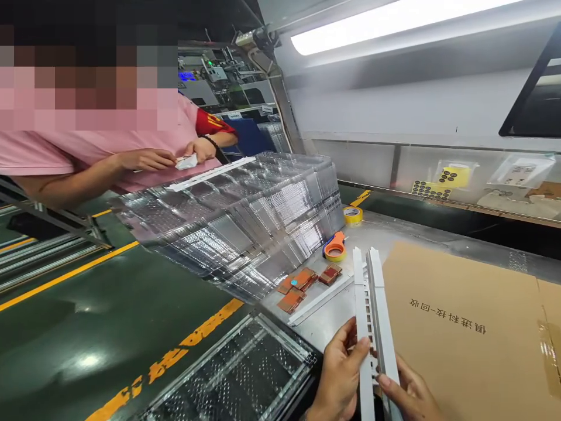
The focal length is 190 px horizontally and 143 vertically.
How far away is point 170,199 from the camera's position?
2.132 ft

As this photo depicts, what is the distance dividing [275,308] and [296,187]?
53.1cm

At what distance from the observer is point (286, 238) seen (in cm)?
63.4

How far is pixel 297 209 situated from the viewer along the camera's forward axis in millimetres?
604

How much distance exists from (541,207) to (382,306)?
0.635m

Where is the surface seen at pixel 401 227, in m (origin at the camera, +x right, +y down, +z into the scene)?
(0.549, 0.102, 0.740)

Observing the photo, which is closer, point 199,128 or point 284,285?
point 284,285

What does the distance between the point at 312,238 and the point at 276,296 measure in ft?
1.337

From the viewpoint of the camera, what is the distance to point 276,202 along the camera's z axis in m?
0.538

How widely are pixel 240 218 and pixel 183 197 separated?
233 mm

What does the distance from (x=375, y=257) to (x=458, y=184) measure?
0.475 m

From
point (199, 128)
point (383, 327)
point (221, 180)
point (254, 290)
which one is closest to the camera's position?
point (383, 327)

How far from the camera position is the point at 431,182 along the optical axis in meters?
0.545

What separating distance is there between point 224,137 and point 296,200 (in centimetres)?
49.4

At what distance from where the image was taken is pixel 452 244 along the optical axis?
1.930ft

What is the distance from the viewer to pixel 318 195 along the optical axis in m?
0.639

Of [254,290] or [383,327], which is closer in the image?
[383,327]

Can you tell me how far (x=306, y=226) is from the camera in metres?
0.673

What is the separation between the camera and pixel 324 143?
78.2 cm

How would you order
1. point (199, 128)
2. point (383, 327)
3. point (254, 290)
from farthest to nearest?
point (199, 128), point (254, 290), point (383, 327)

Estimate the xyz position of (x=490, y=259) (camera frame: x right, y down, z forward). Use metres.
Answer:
(0.740, 0.238, 0.484)

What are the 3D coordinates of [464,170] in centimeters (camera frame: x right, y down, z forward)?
(54.7, -16.4, 43.0)
